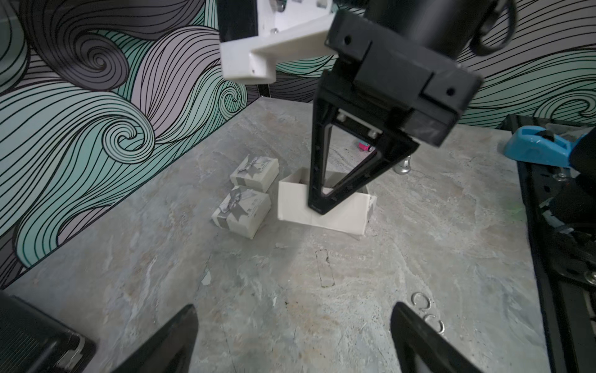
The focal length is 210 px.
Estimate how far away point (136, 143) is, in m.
0.512
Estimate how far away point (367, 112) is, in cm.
11.7
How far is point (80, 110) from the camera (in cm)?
41.7
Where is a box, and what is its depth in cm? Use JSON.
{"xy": [239, 215], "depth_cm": 35.2}
